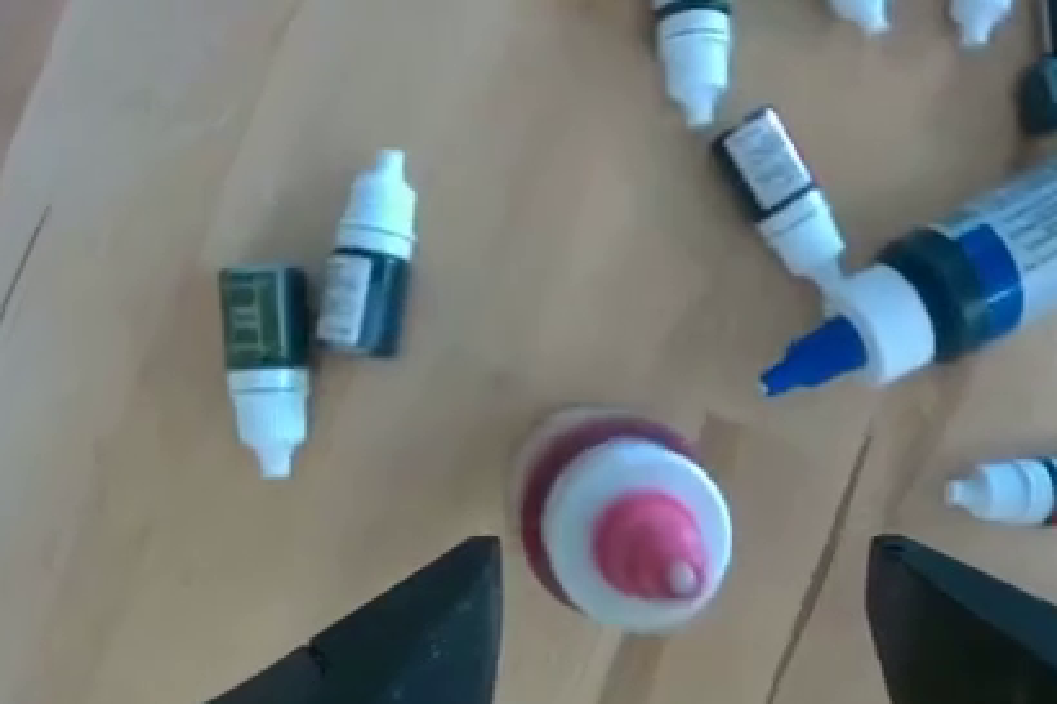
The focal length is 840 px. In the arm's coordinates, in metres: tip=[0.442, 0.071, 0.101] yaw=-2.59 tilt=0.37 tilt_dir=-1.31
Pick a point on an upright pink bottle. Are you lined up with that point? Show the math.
Upright pink bottle: at (627, 517)
Where the gripper would land: (705, 578)
Gap right in the picture ≈ -0.011 m
Gap up in the picture ≈ 0.008 m
Picture right, in the arm's axes = (cos(yaw), sin(yaw)) = (cos(-2.59), sin(-2.59)) = (-0.852, -0.524)
Picture up, in the arm's axes = (-sin(yaw), cos(yaw)) = (0.524, -0.852)
Move = gap right * picture right + gap up * picture up = -0.011 * (-0.852, -0.524) + 0.008 * (0.524, -0.852) = (0.014, -0.001) m
Goal = tip + move = (0.442, 0.071) + (0.014, -0.001) = (0.456, 0.070) m
Length of the move = sqrt(0.014^2 + (-0.001)^2) = 0.014 m
Lined up (within 0.02 m)? 0.014 < 0.02, so yes
